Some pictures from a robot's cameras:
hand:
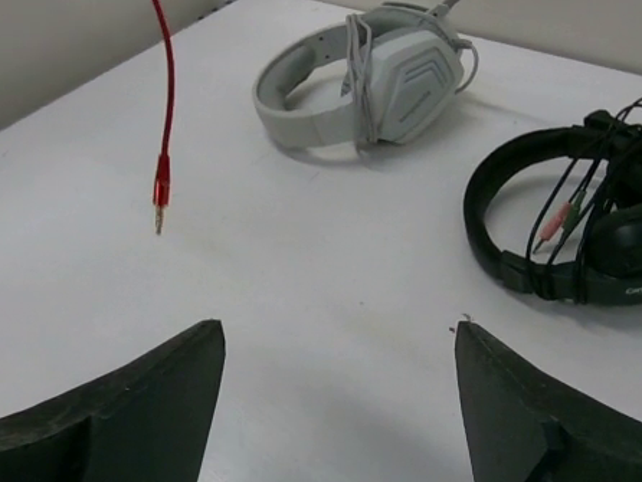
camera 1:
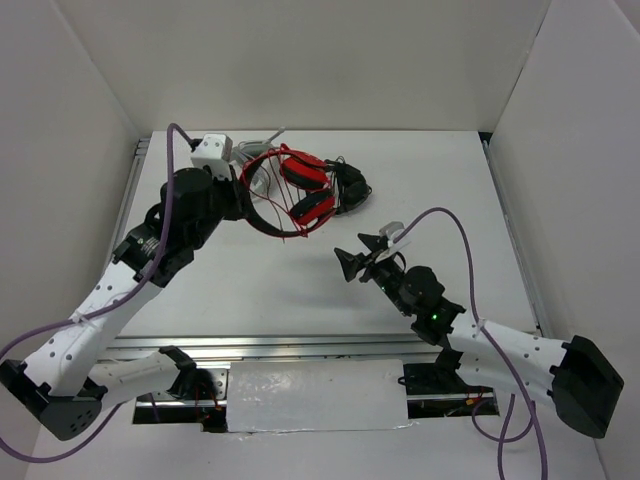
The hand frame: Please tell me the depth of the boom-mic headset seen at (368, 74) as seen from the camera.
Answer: Approximately 49.2 cm.
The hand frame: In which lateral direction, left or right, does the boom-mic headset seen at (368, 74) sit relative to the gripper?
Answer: Right.
